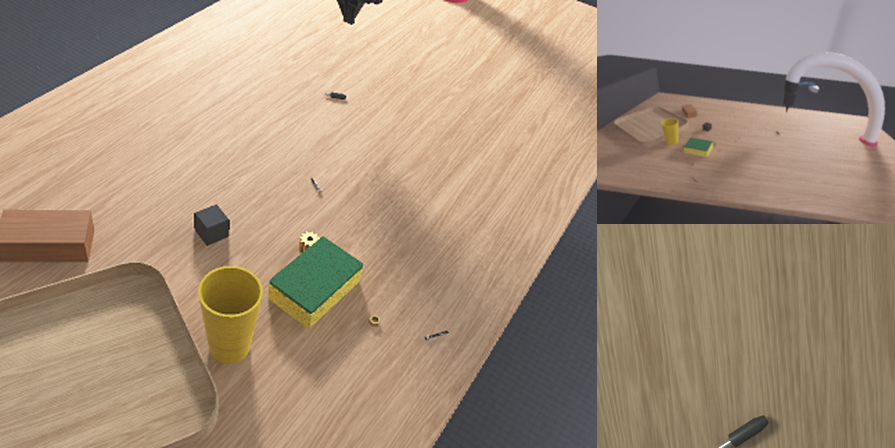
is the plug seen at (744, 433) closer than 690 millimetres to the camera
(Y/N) Y
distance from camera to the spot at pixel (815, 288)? around 272 millimetres
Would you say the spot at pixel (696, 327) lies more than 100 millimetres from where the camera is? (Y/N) Y
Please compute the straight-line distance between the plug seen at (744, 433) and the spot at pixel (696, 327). around 78 millimetres
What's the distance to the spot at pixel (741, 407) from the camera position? around 283 millimetres
